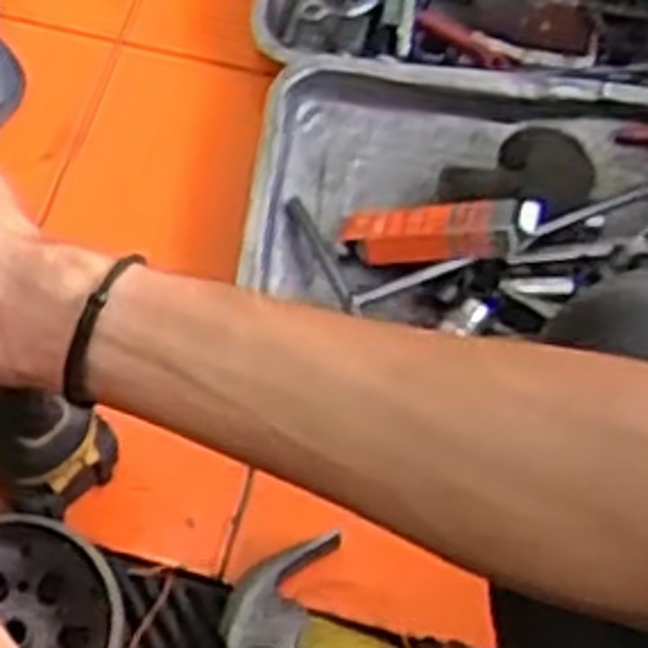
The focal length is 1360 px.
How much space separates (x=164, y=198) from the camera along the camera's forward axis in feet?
3.358

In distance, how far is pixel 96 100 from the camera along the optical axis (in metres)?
0.994

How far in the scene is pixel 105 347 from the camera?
459 millimetres

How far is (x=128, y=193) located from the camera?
1.017 meters

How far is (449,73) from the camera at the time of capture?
0.983 m

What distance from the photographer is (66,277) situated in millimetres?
463

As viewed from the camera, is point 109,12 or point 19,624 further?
point 109,12

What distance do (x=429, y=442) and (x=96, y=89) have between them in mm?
643

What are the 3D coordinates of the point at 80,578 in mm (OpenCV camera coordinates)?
(-150, 157, 834)

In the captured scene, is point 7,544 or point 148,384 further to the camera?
point 7,544

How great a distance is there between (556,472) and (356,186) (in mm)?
582

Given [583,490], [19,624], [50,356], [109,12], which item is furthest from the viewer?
[109,12]

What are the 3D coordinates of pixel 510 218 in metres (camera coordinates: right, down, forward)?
(0.122, -0.070, 0.911)

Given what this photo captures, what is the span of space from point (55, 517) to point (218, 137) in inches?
12.86

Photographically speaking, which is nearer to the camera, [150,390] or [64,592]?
[150,390]

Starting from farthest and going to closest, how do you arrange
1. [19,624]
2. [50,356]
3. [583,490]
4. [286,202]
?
[286,202], [19,624], [50,356], [583,490]

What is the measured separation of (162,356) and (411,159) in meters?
0.564

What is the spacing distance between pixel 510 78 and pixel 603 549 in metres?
0.615

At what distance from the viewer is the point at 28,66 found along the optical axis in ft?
3.321

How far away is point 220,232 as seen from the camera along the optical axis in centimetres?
104.2

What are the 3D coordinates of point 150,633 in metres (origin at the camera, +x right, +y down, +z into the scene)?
(-0.106, 0.189, 0.833)

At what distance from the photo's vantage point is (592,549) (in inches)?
16.68

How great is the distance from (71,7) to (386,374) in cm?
71.5
